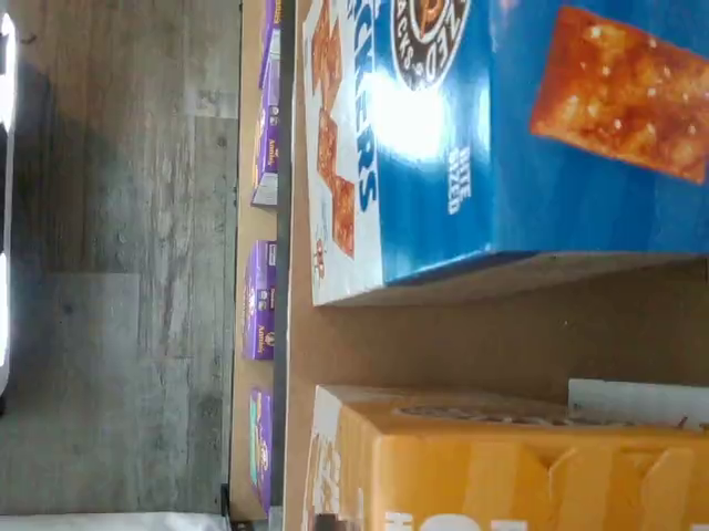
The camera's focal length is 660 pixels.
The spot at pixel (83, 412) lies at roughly 0.961 meters from the camera.
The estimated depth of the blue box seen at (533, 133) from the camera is 0.120 meters.
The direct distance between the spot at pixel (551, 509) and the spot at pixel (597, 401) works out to 0.223 meters.
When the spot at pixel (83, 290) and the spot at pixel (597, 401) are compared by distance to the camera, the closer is the spot at pixel (597, 401).
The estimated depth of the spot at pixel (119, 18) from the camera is 1.033 meters.
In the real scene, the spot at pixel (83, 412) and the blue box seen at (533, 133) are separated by 0.969 meters, point to point.
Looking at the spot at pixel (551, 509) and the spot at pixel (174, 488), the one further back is the spot at pixel (174, 488).
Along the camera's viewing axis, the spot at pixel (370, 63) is 0.205 meters out.
